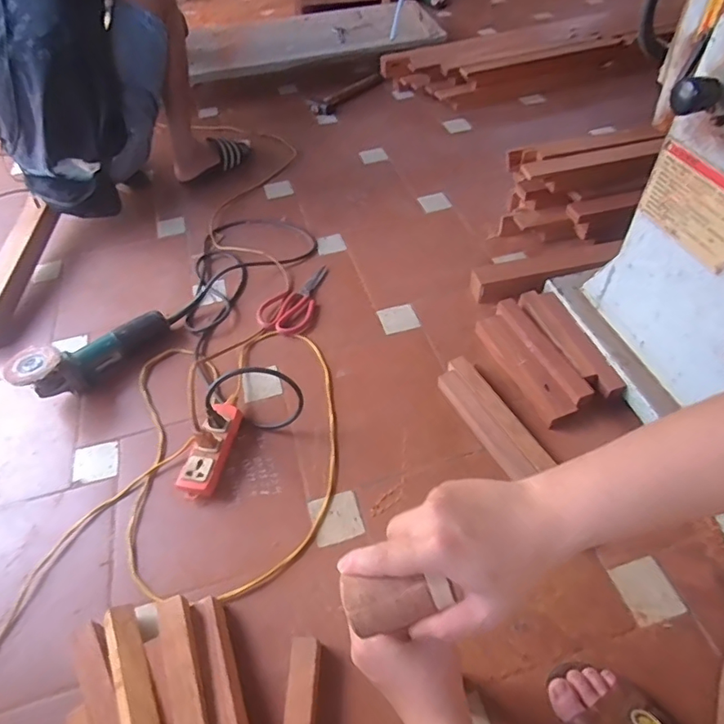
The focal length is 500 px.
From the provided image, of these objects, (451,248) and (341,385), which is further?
(451,248)

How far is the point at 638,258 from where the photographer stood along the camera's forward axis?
0.802m

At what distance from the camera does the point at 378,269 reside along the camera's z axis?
46.44 inches

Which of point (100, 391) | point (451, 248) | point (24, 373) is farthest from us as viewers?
point (451, 248)

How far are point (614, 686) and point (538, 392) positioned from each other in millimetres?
439

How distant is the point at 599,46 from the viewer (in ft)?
6.004

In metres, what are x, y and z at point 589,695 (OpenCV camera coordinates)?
(0.268, 0.393, 0.585)

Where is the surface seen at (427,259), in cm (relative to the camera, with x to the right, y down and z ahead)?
(15.7, -24.5, 118.8)

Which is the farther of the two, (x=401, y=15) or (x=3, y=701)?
(x=401, y=15)

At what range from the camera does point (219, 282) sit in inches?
45.71

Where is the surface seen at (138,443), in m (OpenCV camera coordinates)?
(-0.402, 0.146, 0.895)

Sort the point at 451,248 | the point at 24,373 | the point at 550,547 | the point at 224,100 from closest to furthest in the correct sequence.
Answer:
the point at 550,547, the point at 24,373, the point at 451,248, the point at 224,100

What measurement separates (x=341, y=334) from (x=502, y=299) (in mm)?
345

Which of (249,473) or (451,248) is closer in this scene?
(249,473)

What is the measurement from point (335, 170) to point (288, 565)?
1.147 meters

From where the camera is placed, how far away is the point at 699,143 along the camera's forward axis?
64.3 centimetres

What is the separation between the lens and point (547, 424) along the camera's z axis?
2.789 ft

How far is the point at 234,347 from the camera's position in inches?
40.46

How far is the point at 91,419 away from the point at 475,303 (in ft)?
2.616

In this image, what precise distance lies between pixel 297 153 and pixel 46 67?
67.9cm

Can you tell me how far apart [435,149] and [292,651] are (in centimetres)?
139.6

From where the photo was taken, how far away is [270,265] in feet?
3.910

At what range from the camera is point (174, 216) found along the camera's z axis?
4.544 ft
